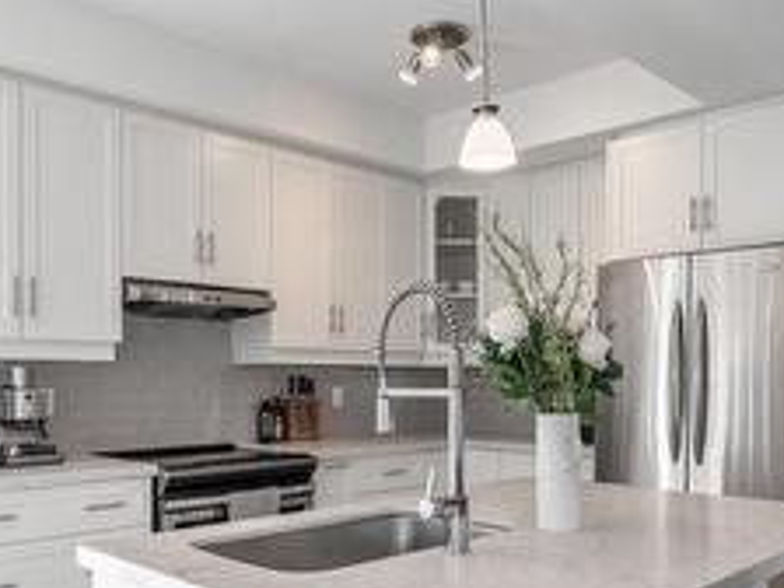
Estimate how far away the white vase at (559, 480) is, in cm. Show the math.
Edges: (558, 412), (558, 532)
True size ≈ 26.4 cm
Size in pixels = 532 - 412 = 120 px
Focal length ≈ 810 px
Depth = focal length · true size / size in pixels = 810 · 26.4 / 120 = 178.2 cm
